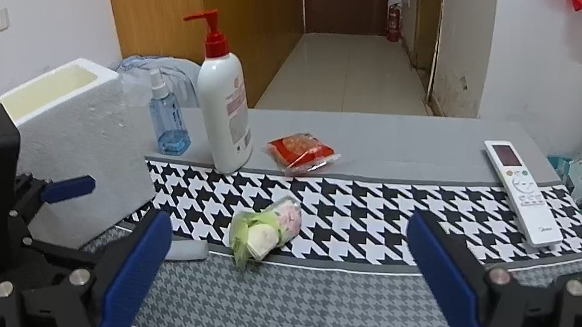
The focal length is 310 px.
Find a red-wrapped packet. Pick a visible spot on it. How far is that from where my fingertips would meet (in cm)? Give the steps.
Where the fingertips would meet: at (291, 210), depth ≈ 12.9 cm
Red-wrapped packet: at (302, 153), depth ≈ 37.0 cm
Ahead = object depth - fingertip depth = 37.0 - 12.9 = 24.1 cm
Right of the fingertips ≈ 1.6 cm
Down from the fingertips ≈ -0.3 cm
Distance = √(ahead² + right² + down²) = √(24.1² + 1.6² + (-0.3)²) = 24.2 cm
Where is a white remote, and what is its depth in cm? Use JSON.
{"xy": [521, 191], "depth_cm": 28.1}
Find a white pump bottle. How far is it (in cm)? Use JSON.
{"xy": [225, 115], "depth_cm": 34.6}
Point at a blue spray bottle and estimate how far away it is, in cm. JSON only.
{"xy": [169, 120], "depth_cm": 40.9}
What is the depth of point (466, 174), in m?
0.348
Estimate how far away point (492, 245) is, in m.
0.250
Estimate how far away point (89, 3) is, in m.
1.237
